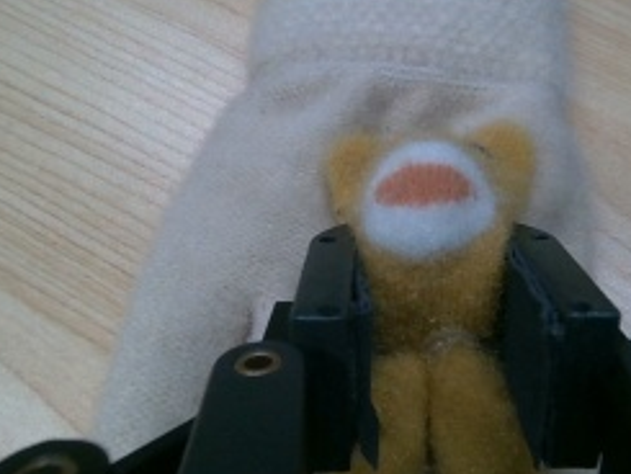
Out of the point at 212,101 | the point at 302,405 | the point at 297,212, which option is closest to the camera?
the point at 302,405

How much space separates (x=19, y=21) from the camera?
0.156m

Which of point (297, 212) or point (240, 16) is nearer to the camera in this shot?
point (297, 212)

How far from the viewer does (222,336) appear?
0.112 metres

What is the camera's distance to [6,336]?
122 mm

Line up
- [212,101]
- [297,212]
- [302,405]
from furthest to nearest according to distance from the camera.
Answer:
[212,101]
[297,212]
[302,405]

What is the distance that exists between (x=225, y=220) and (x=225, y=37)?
59 millimetres

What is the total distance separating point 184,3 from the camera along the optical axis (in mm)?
155

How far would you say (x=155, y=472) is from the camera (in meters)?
0.066

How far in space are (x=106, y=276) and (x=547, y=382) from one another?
0.308 ft

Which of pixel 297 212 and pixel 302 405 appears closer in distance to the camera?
pixel 302 405

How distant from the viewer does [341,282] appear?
0.245 ft

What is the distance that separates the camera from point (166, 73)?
146mm

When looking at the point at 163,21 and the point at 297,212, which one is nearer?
the point at 297,212

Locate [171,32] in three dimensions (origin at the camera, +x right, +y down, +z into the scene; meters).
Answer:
(-0.037, -0.054, 0.151)

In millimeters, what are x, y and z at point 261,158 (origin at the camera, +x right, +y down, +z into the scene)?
(-11, -16, 116)

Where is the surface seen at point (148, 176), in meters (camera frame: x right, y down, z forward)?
(-0.038, -0.014, 0.134)

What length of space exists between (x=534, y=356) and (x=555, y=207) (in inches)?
1.24

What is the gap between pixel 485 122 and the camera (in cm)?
11.2

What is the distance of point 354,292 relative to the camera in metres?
0.076

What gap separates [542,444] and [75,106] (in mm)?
129

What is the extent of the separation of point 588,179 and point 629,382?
0.250 feet
